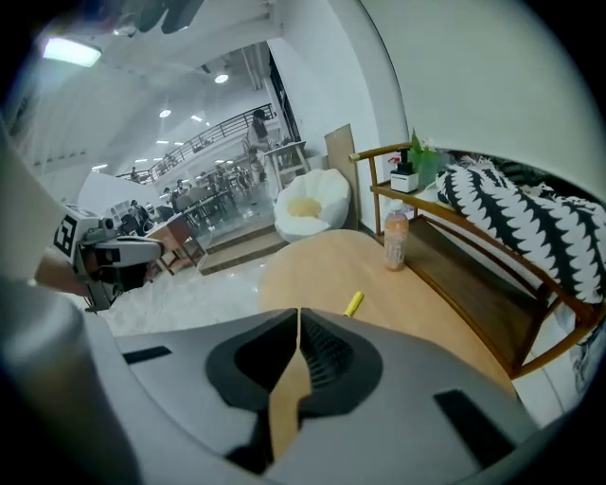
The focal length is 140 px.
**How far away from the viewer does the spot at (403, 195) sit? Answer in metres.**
~0.350 m

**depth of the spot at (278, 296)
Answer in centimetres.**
~47.5 cm

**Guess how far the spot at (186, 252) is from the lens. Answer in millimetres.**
~1799 mm

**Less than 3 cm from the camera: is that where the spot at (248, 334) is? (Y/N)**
N

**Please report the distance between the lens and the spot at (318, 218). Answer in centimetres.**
~134.7 cm

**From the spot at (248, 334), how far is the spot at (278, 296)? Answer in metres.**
~0.437 m

